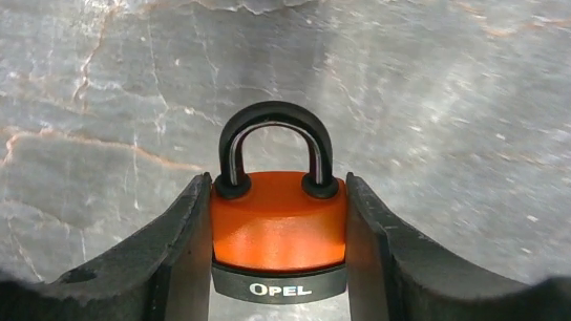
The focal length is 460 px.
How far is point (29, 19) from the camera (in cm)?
15.8
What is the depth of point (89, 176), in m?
0.20
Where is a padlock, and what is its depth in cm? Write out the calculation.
Position in the image: (279, 208)
Opposite edges: (278, 101), (278, 303)
Size in the image = 303 - 101 = 202 px
Physical size: about 6.5 cm
Distance = focal length * physical size / size in the image = 460 * 6.5 / 202 = 14.8 cm
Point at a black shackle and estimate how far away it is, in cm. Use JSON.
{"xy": [273, 113], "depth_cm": 14.1}
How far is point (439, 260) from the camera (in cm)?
8.2
